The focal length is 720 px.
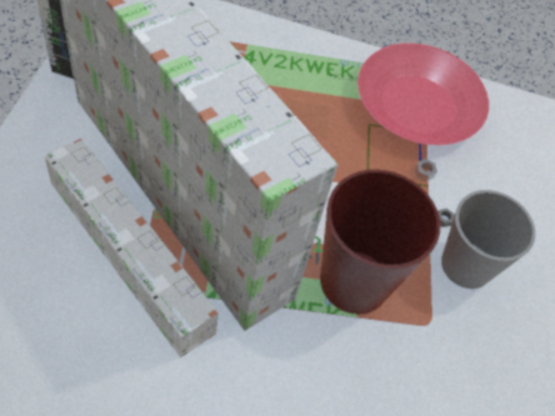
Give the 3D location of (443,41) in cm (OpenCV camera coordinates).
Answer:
(43.1, -43.3, 184.5)

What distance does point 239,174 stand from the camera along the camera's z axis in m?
0.46

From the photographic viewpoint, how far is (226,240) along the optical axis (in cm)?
54.2

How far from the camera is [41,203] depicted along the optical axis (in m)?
0.66

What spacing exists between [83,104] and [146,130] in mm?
161

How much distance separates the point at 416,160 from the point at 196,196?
27.8cm

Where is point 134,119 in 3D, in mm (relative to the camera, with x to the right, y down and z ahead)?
(-118, -73, 595)

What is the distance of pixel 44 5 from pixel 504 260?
1.546 feet

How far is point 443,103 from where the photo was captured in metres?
0.78

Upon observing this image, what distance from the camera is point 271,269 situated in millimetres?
537

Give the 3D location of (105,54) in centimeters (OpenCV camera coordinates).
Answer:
(-13.8, -12.4, 58.0)

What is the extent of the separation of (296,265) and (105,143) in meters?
0.25

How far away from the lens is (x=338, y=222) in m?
0.61

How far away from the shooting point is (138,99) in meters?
0.56

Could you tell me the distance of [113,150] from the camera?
700 millimetres

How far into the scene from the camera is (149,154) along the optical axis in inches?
23.83

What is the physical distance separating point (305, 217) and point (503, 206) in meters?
0.23
